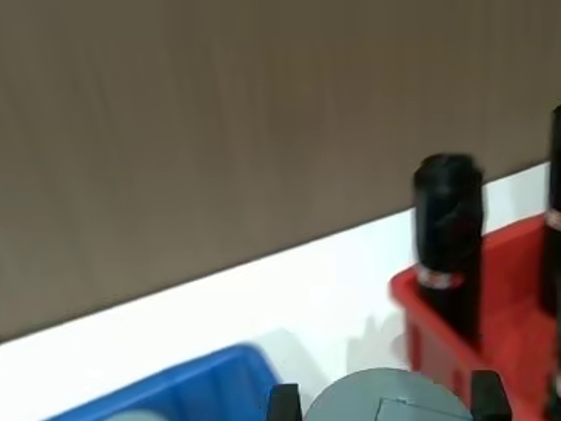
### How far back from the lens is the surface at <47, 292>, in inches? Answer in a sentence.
From the viewpoint of this photo, the surface at <47, 292> is 20.0 inches away.

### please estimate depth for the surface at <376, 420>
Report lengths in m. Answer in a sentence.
The estimated depth of the surface at <376, 420> from the camera is 0.167 meters.

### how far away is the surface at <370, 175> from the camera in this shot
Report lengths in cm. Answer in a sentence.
The estimated depth of the surface at <370, 175> from the camera is 56.8 centimeters.

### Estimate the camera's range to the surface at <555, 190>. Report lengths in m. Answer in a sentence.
Relative to the camera, the surface at <555, 190> sits at a depth of 0.386 meters.

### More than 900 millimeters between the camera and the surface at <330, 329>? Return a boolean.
False

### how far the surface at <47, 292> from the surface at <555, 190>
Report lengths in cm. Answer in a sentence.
The surface at <555, 190> lies at a distance from the surface at <47, 292> of about 39.4 centimeters.

